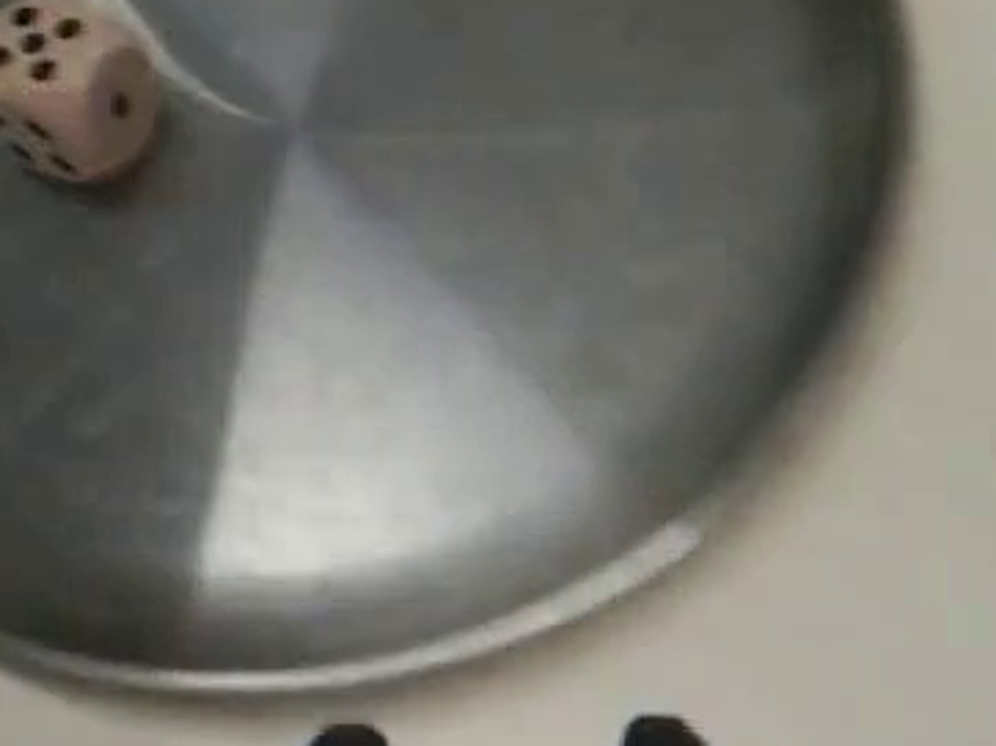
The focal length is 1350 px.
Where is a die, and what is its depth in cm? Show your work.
Position in the image: (64, 83)
Opposite edges: (8, 145), (125, 28)
Apparent size = √((125 − 8)² + (145 − 28)²) = 165 px
Actual size ≈ 3.6 cm
Depth = focal length × actual size ÷ apparent size = 1350 × 3.6 ÷ 165 = 29.5 cm
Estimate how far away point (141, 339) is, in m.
0.284
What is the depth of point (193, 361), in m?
0.280
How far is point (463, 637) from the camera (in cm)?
24.0
